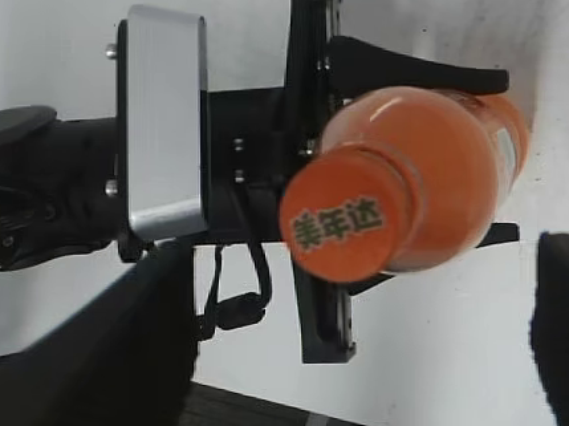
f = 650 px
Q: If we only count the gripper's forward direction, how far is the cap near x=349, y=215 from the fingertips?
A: Moving straight along its axis, the tool tip reaches the level of the cap near x=349, y=215 after 2.9 centimetres.
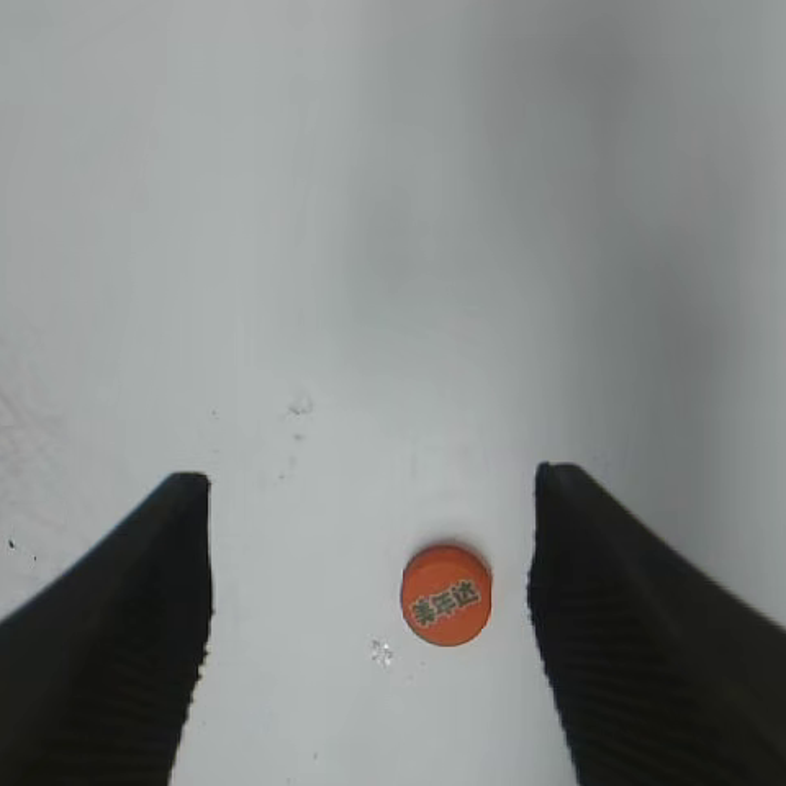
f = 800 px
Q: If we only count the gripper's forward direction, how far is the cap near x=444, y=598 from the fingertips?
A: Moving straight along its axis, the tool tip reaches the level of the cap near x=444, y=598 after 10.0 centimetres.
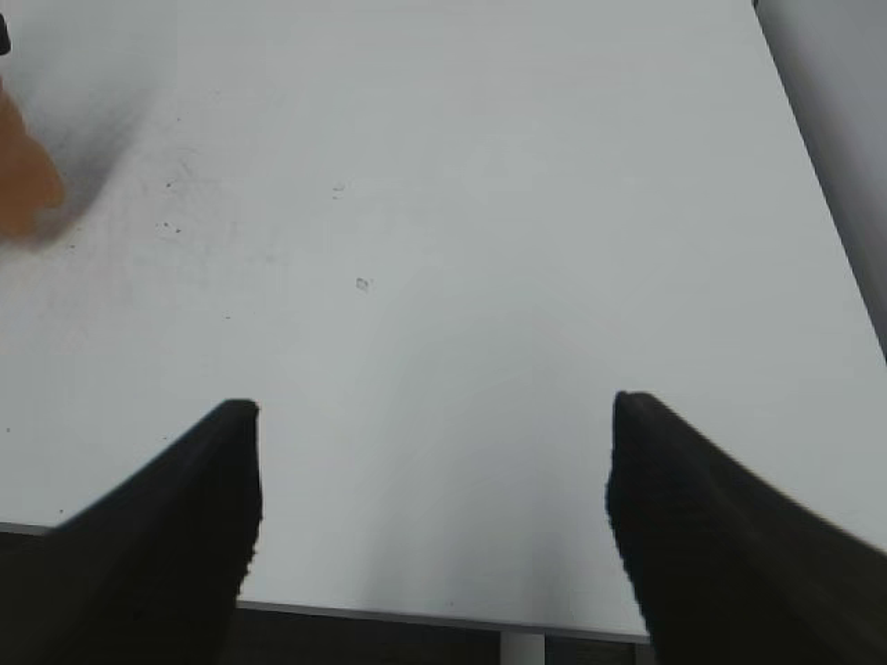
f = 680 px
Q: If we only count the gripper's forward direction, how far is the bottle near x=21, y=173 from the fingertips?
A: Moving straight along its axis, the tool tip reaches the level of the bottle near x=21, y=173 after 28.4 centimetres.
